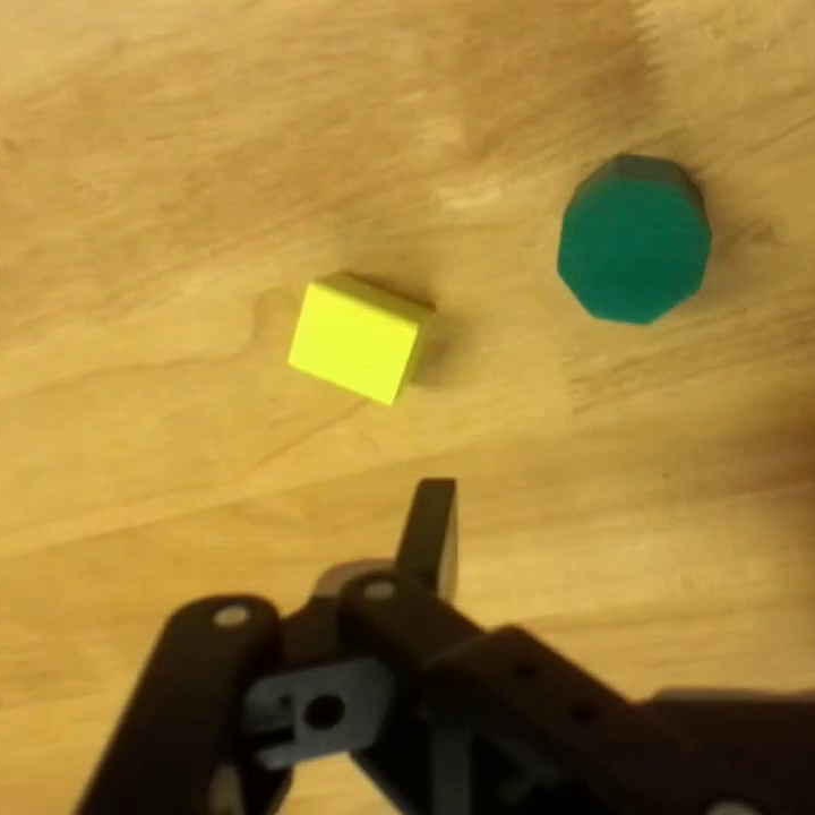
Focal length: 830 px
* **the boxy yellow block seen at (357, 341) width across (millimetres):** 36
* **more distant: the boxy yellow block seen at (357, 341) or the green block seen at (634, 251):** boxy yellow block
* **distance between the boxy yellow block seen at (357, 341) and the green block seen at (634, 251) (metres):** 0.086
